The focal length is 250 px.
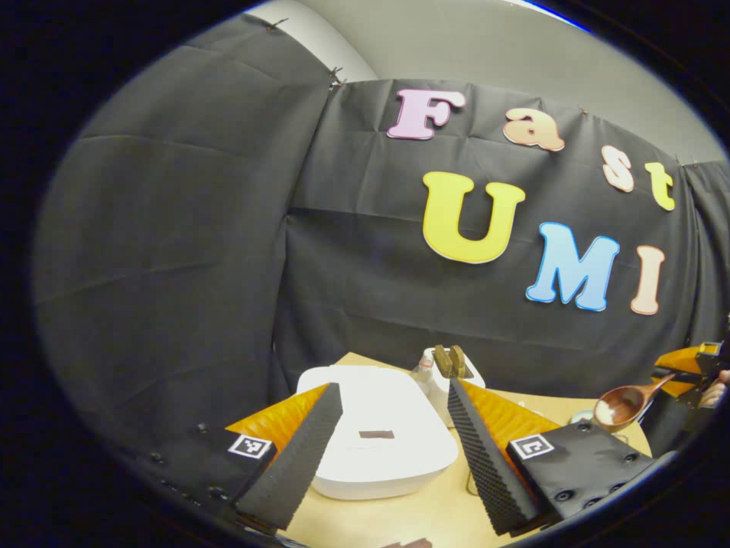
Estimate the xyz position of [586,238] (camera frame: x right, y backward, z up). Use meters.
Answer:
(0.802, -0.610, 0.159)

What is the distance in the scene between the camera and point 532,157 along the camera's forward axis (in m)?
0.656

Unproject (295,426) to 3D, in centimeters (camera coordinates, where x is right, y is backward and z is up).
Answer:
(-3.5, -8.8, -7.8)

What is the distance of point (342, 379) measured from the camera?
0.483m

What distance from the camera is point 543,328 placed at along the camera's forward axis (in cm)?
70.0

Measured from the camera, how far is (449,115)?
0.750 meters

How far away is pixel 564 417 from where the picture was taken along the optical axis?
46.2 centimetres

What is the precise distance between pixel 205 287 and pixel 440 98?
4.027 feet

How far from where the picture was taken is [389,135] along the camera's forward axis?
0.839m

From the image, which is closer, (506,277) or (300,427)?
(300,427)

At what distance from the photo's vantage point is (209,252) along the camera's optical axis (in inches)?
27.01

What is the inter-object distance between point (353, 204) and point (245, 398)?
1023mm

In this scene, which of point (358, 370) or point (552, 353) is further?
point (552, 353)

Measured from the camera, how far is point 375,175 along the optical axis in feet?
2.825

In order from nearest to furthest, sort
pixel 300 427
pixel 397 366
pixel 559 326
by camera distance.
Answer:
1. pixel 300 427
2. pixel 559 326
3. pixel 397 366

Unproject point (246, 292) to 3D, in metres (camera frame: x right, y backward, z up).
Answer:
(-0.451, -0.845, -0.077)

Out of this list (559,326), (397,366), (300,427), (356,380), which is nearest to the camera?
(300,427)

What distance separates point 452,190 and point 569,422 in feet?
3.333

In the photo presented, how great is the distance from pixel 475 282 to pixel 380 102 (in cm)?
97.4

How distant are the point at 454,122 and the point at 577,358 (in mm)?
1193

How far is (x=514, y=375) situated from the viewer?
29.47 inches

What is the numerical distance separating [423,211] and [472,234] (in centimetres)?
19.5
